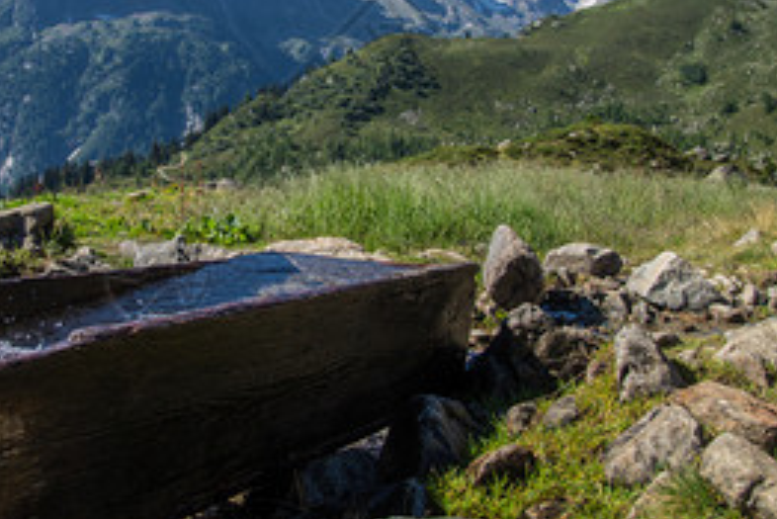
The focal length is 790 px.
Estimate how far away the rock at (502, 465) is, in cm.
378.7
